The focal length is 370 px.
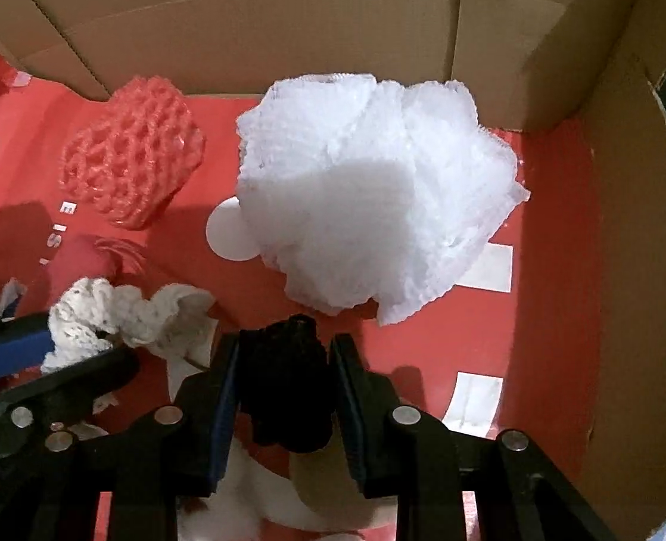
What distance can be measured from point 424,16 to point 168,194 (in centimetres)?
13.8

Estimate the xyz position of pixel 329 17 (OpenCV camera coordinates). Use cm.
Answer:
(0.2, -10.4, 12.6)

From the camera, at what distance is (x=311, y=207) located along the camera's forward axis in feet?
0.334

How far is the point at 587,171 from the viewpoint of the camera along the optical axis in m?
0.127

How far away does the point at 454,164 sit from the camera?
0.093 metres

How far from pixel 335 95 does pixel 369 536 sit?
0.156 metres

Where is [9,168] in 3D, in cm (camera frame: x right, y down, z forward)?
(-20.9, -6.5, 16.4)

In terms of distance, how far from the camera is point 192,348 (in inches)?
5.29

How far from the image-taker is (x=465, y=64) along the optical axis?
0.431 ft

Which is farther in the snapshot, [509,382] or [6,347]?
[509,382]

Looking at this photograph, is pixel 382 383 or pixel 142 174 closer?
pixel 382 383

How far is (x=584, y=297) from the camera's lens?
0.117 metres

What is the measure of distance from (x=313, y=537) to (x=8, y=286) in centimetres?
19.9

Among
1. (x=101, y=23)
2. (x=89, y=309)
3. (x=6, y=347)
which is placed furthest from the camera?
(x=101, y=23)

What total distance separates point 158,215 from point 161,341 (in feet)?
0.237

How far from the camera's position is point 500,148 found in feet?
0.324

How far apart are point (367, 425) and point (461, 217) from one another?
0.060 metres

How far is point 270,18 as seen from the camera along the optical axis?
0.430ft

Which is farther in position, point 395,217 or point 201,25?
point 201,25

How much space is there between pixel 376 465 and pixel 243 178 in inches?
3.44

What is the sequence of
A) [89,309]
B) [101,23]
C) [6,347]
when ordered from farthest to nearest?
[101,23] > [89,309] > [6,347]

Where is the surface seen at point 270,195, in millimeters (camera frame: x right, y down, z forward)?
(-18, -22, 106)

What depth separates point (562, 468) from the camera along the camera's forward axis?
97 millimetres
